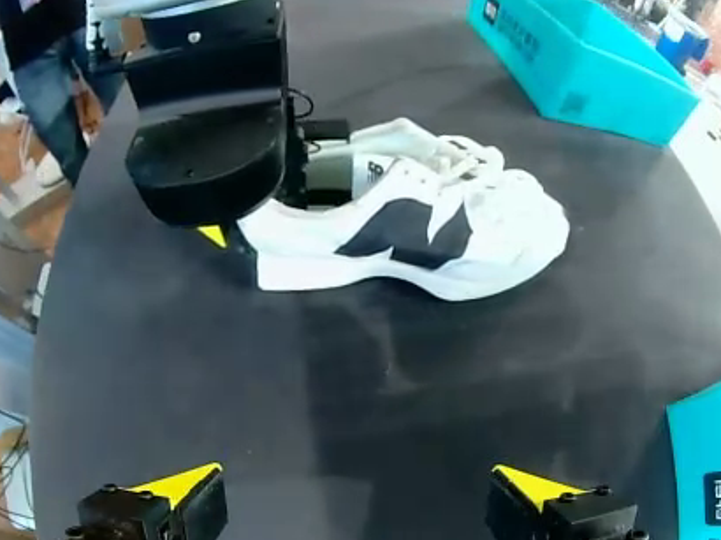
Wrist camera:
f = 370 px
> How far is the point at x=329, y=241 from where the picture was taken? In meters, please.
0.257
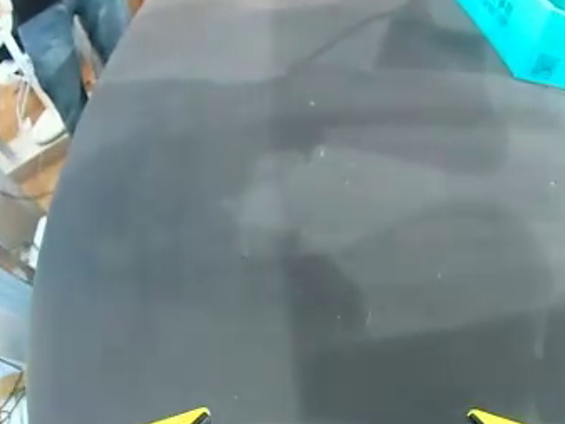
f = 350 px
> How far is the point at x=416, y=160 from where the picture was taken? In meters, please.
0.349
